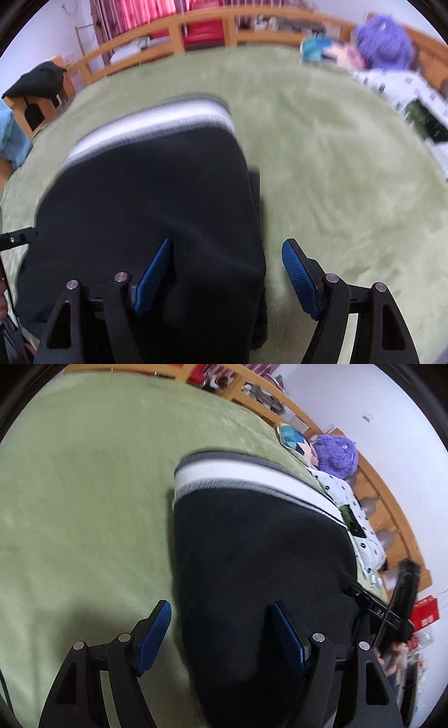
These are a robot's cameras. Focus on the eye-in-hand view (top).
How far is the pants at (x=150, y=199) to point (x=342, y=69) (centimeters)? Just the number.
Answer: 80.3
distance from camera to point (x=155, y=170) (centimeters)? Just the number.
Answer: 14.1
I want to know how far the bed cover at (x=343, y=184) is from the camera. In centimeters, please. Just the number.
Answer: 18.8
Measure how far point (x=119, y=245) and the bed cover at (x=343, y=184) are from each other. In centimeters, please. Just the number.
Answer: 23.8
